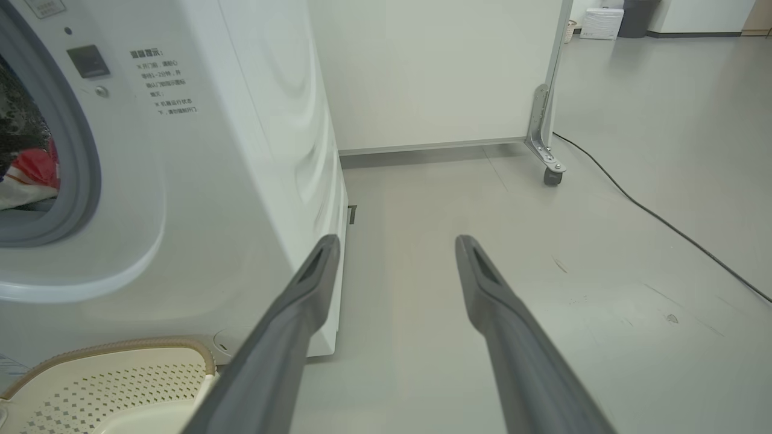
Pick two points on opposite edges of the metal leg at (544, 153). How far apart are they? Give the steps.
Actual span ≈ 25.3 cm
Opposite edges: (534, 98), (551, 184)
Span in pixels = √((551 - 534)² + (184 - 98)²) = 88 px
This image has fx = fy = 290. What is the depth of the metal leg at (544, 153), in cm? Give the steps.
Depth = focal length × actual span / span in pixels = 290 × 25.3 / 88 = 83.4 cm
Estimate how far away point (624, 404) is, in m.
0.404
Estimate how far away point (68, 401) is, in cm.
39.1
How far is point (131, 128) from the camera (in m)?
0.238
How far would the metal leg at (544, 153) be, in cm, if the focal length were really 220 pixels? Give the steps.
Depth = focal length × actual span / span in pixels = 220 × 25.3 / 88 = 63.2 cm
